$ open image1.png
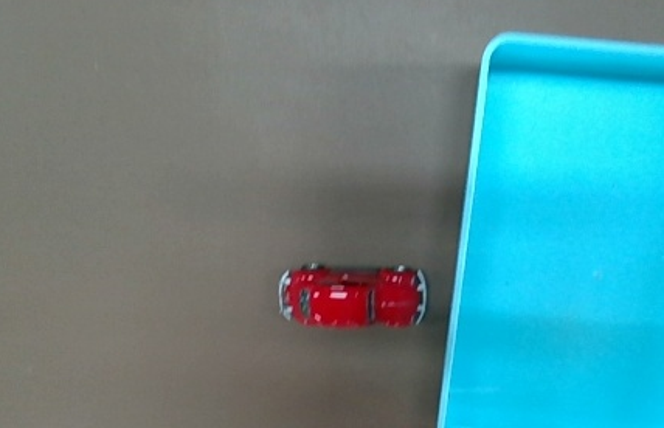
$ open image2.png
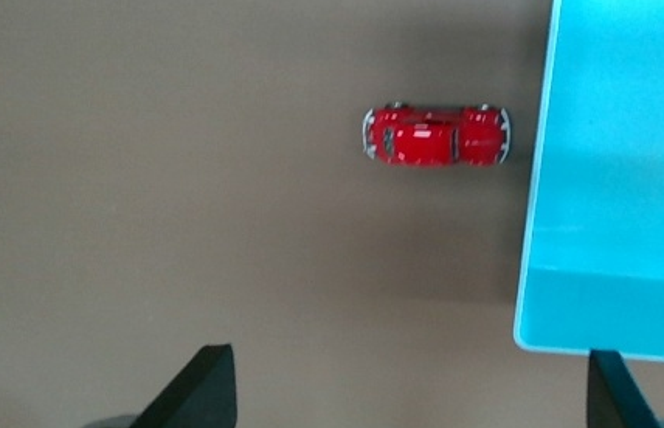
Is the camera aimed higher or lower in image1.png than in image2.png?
higher

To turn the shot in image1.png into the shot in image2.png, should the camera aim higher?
no

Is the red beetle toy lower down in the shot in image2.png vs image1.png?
no

